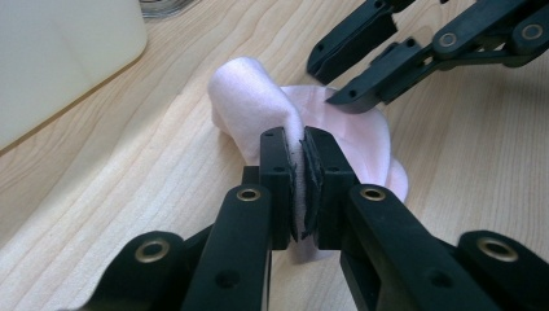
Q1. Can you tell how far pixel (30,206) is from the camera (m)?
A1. 0.128

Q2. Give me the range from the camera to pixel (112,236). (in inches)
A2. 4.9

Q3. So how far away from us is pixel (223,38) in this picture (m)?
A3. 0.200

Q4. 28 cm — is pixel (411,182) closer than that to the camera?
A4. yes

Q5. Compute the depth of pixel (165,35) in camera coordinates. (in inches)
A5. 7.7

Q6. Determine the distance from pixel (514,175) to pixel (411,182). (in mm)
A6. 63

